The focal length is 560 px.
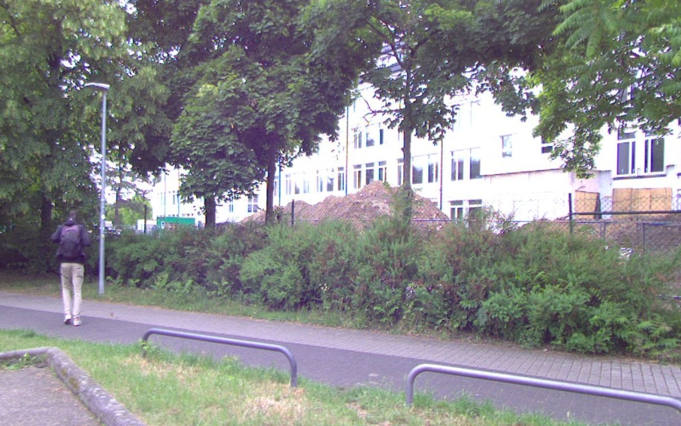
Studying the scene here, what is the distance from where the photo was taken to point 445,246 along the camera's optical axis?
362 inches

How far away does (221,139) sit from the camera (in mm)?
11654

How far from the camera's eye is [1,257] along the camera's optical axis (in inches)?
724

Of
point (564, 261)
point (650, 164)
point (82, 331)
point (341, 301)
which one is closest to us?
point (82, 331)

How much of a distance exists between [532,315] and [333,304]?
3.22 meters

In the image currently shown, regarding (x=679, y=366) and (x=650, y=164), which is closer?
(x=679, y=366)

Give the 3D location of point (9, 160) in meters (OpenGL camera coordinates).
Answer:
(-7.76, 1.20, -12.36)

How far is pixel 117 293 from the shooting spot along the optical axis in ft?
37.7

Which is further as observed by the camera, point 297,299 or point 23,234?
point 23,234

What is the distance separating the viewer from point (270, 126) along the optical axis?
1157 centimetres

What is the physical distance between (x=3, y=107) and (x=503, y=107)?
1067 centimetres

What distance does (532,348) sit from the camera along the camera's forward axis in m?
7.88

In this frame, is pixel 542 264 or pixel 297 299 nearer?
pixel 542 264

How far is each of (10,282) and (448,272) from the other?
1069 centimetres

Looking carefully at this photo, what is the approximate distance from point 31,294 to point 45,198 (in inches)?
198

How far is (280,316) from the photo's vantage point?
9.70 metres

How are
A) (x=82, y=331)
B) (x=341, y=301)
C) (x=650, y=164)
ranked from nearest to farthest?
(x=82, y=331), (x=341, y=301), (x=650, y=164)

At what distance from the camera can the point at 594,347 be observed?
7.87 metres

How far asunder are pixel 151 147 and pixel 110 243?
2741 mm

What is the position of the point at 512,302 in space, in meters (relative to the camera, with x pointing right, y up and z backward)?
(2.44, -1.25, -8.45)

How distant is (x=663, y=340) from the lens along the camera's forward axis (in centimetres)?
763

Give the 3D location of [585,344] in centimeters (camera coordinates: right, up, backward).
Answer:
(317, -166, -780)

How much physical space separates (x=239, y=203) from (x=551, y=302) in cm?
6821
